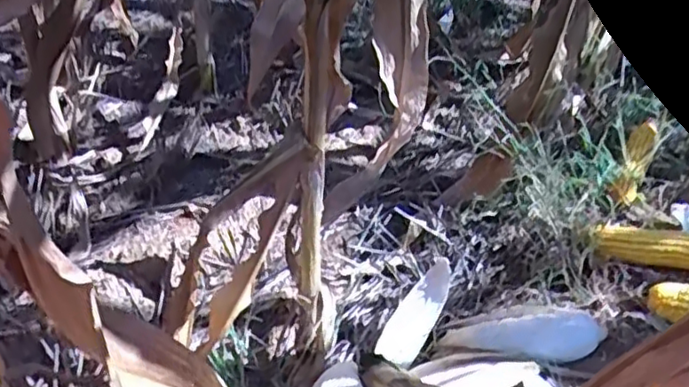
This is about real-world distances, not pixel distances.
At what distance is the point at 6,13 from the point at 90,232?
0.61 m

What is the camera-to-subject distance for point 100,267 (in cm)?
95.5

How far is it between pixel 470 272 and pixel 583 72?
456 millimetres

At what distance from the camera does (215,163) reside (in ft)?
3.69

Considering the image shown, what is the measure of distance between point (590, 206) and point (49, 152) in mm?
864

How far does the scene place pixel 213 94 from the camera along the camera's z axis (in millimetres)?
1281

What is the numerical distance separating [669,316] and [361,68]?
29.20 inches

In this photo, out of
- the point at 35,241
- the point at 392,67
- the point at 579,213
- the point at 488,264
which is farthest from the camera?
the point at 488,264

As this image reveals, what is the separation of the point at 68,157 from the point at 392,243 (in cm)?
57.9

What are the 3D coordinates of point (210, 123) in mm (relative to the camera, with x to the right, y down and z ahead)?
(-242, -126, 1165)

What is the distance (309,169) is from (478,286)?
16.74 inches

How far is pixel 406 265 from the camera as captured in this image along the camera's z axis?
1020 millimetres

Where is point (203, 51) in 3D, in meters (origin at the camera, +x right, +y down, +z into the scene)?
(-0.268, -0.272, 1.227)

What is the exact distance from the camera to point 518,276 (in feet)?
3.17

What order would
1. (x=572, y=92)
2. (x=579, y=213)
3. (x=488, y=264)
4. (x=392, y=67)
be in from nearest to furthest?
(x=392, y=67) → (x=579, y=213) → (x=488, y=264) → (x=572, y=92)

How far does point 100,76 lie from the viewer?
117.3 centimetres

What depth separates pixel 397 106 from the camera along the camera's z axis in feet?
2.58

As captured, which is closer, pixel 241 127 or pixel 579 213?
pixel 579 213

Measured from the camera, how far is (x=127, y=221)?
102.1 centimetres

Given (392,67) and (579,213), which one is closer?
(392,67)

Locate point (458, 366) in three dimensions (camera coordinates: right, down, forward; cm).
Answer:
(14.1, 21.3, 79.4)

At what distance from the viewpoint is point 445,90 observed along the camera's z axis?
128.6 centimetres

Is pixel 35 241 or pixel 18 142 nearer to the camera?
pixel 35 241
